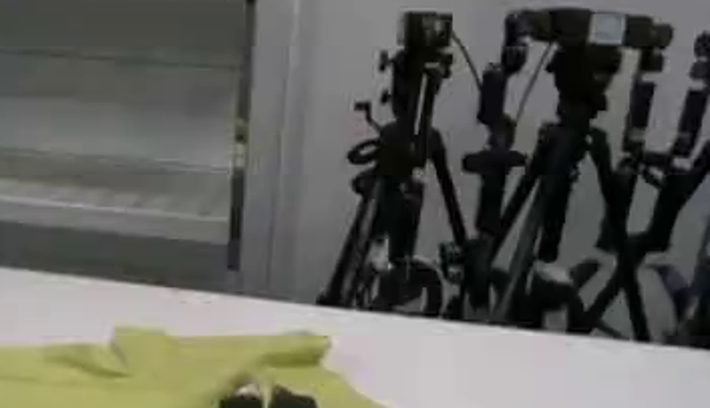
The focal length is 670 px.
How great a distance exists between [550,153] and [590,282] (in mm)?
327

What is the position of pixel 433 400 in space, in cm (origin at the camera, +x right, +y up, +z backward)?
(4.9, -12.6, -42.7)

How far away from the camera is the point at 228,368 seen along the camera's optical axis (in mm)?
415

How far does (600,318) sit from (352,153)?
57.2 cm

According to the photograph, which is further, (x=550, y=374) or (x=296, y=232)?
(x=296, y=232)

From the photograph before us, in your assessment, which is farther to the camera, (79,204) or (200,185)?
(200,185)

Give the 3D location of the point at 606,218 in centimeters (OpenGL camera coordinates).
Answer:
(44.0, -2.9, -127.1)

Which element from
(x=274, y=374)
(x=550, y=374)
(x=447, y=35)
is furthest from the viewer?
(x=447, y=35)

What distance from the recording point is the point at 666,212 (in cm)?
129.2

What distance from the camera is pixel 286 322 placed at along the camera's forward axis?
0.516m

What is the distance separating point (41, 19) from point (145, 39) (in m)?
0.223

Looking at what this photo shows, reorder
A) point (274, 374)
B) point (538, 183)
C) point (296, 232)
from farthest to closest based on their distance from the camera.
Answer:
point (296, 232)
point (538, 183)
point (274, 374)

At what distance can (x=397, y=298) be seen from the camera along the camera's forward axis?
1.044m

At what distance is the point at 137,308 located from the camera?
0.505 m

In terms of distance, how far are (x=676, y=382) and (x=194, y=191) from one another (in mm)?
871

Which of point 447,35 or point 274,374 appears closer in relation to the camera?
point 274,374

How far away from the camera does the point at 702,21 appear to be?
5.112 feet

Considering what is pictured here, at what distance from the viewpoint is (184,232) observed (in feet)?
3.273

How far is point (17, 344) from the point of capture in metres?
0.422

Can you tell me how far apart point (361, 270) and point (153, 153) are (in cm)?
54.7

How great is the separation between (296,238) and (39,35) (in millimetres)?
701

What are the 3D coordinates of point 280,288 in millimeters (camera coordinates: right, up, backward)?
(-178, -198, -1550)

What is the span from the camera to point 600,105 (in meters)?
1.155
